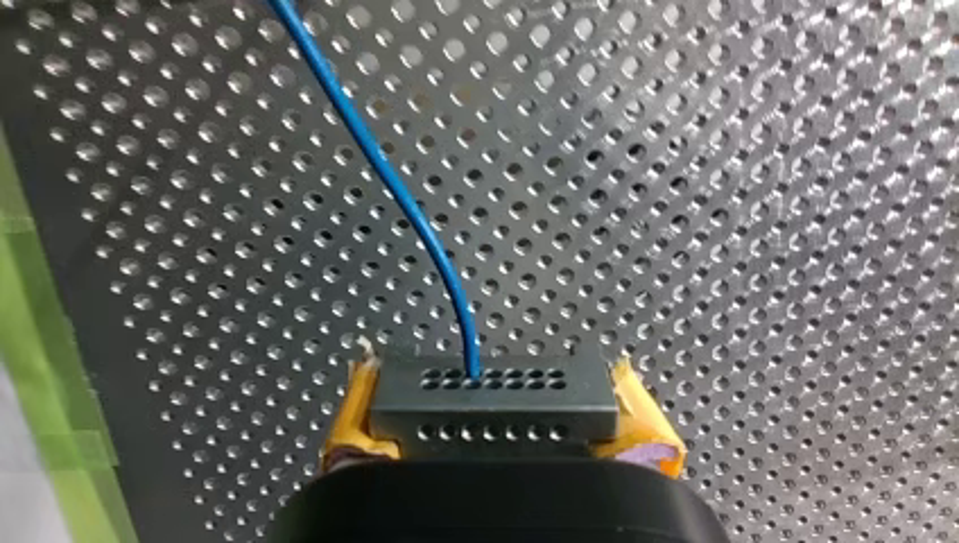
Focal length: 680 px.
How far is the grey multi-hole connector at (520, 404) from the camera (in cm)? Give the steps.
Actual size: about 4.0 cm
Endpoints: (374, 404), (616, 404)
Size in the image = 616 - 374 = 242 px
Distance = focal length * actual size / size in the image = 680 * 4.0 / 242 = 11.2 cm
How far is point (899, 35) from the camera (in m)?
0.315
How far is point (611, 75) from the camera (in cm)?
31.9
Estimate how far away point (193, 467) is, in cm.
40.1
